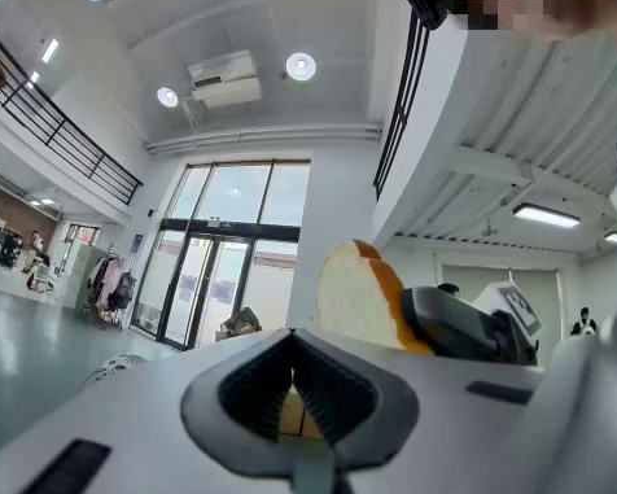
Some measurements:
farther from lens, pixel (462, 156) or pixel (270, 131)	pixel (270, 131)
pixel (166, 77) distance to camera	2.94m
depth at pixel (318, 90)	3.61m
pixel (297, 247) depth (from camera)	3.71m
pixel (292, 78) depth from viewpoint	3.37m
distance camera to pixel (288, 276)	3.54m
